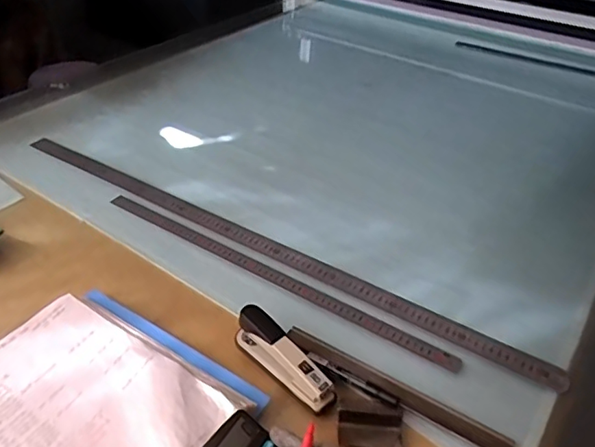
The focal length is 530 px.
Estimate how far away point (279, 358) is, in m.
0.613
